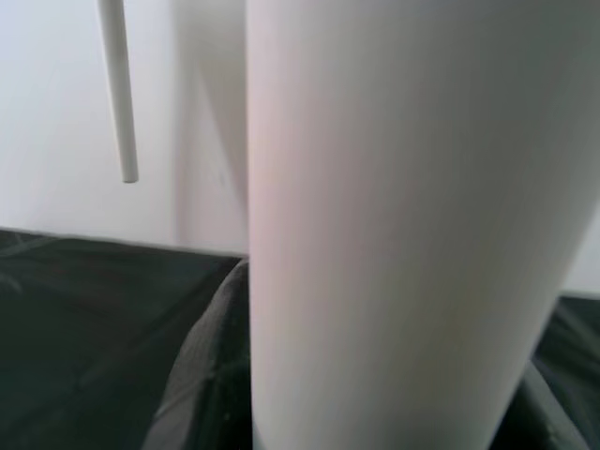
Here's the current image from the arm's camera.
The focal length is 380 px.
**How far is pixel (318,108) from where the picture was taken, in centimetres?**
Approx. 4.3 cm

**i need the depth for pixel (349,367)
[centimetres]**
Approx. 5.6 cm

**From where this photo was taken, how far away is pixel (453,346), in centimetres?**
Approx. 5.5 cm

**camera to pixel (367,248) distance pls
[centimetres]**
Approx. 4.8 cm

